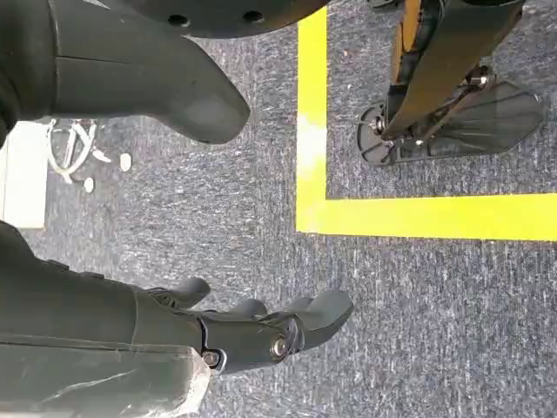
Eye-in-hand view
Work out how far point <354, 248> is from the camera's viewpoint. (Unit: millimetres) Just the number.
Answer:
673
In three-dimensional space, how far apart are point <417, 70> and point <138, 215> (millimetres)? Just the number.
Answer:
879
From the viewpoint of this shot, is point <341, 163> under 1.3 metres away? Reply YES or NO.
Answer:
YES
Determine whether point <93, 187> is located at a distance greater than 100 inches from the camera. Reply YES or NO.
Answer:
NO
